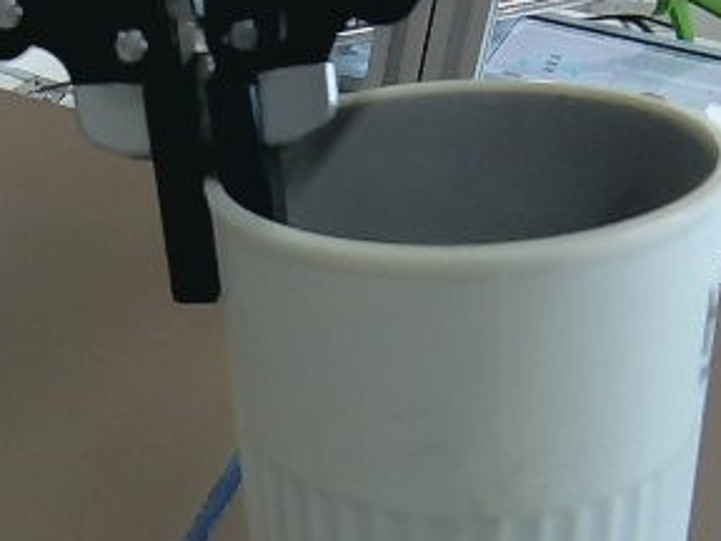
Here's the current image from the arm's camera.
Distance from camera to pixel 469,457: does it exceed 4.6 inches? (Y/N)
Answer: Y
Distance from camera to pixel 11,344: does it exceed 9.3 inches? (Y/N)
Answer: Y
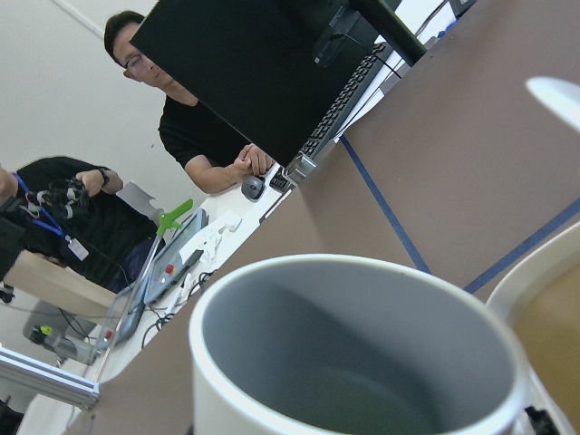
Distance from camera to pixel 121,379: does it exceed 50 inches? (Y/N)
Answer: N
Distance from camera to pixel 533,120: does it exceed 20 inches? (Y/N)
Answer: N
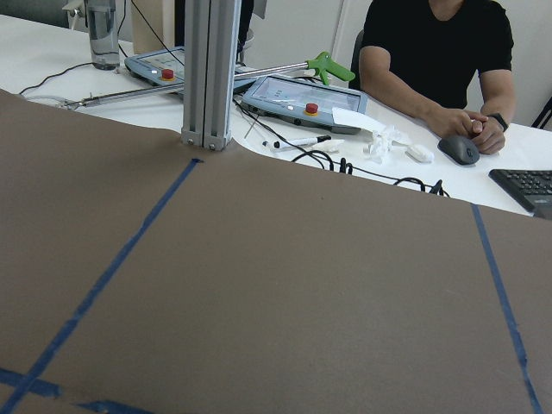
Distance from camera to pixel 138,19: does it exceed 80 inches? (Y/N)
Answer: N
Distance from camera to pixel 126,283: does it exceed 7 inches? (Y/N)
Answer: Y
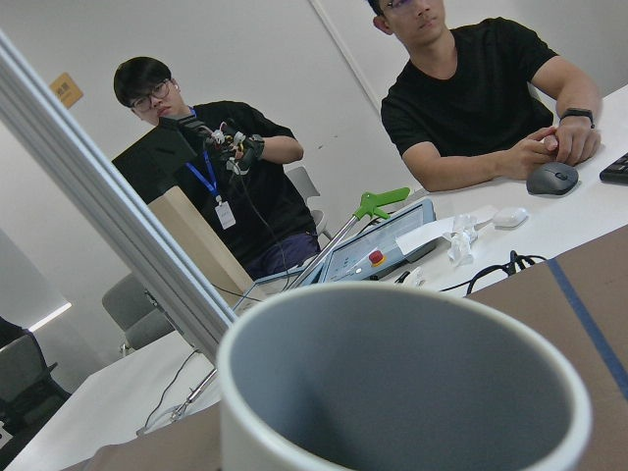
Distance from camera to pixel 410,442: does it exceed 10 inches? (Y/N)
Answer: N
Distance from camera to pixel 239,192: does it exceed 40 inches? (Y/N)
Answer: Y
